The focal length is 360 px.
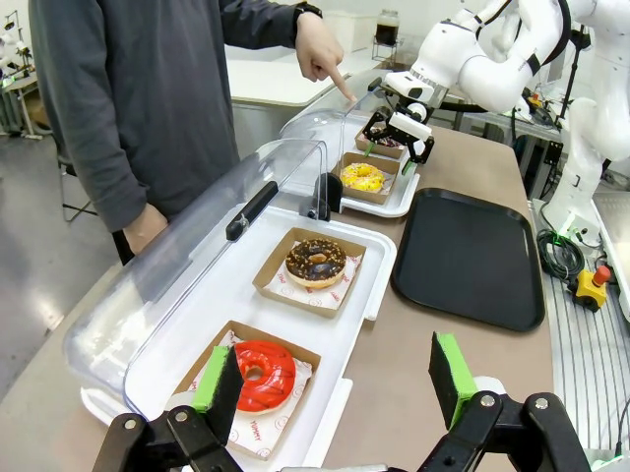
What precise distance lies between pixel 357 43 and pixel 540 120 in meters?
1.193

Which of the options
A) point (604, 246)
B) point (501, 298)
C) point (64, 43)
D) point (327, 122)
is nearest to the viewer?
point (64, 43)

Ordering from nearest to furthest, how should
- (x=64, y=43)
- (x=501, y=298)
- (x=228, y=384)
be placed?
(x=228, y=384) < (x=64, y=43) < (x=501, y=298)

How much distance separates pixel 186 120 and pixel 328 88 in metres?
0.873

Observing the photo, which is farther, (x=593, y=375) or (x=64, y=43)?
(x=593, y=375)

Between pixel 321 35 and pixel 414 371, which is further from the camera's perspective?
pixel 321 35

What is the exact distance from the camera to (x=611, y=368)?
553mm

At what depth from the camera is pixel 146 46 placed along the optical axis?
46.8 cm

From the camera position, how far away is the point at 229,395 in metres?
0.119

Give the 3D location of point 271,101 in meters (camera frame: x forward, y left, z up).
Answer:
(1.184, 0.153, 0.491)

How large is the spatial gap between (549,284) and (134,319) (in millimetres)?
875

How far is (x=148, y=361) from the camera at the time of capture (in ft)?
1.388

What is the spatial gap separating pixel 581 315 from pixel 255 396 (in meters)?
0.766

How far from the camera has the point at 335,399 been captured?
1.258 feet

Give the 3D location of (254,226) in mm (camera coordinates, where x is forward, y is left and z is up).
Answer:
(639, 109, 27)

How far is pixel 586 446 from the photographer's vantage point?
433 millimetres

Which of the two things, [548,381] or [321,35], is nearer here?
[548,381]

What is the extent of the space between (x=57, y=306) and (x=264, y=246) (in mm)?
1550

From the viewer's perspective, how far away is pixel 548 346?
45.0 centimetres

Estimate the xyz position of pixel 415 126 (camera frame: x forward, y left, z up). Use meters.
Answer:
(0.602, -0.182, 0.207)

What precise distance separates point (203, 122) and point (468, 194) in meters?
0.590

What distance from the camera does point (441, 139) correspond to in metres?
0.994

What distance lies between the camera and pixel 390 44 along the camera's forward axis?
200.2 cm
